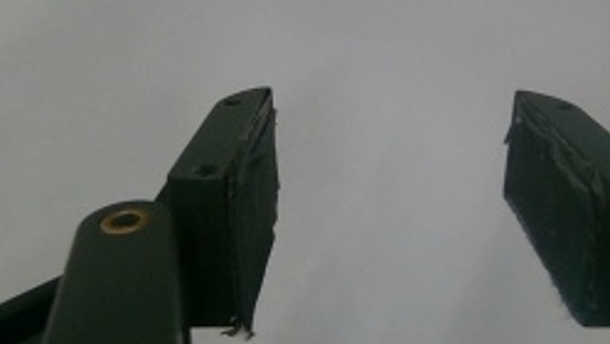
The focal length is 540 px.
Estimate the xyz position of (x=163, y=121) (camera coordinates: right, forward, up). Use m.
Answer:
(-0.047, 0.186, 0.017)

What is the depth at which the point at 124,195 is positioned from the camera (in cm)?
17.9

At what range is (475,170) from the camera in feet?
0.609

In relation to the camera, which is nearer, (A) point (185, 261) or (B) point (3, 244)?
(A) point (185, 261)

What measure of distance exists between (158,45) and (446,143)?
0.356ft

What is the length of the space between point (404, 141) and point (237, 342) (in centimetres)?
8.6

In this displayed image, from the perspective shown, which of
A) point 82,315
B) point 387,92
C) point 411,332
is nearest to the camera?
point 82,315

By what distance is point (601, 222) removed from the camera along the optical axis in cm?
7.4

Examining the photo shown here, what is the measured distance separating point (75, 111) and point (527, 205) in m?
0.149

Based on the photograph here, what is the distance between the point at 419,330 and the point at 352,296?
2.4 cm

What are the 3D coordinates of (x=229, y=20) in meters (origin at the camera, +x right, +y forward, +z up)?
(-0.027, 0.197, 0.056)

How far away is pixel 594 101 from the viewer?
7.66 inches

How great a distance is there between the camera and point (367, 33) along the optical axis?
0.650 ft

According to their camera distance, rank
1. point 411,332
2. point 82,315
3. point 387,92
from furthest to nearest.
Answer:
point 387,92, point 411,332, point 82,315

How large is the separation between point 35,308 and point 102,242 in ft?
0.040

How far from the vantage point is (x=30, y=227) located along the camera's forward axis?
0.575 feet

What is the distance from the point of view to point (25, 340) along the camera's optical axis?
2.89 inches

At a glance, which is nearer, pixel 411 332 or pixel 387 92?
pixel 411 332

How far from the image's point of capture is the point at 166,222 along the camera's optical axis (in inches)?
3.03

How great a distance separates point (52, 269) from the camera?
0.172 m

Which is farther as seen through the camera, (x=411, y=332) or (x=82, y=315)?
(x=411, y=332)

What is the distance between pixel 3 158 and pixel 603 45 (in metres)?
0.222

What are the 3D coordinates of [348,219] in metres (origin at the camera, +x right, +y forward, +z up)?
(0.015, 0.180, -0.016)
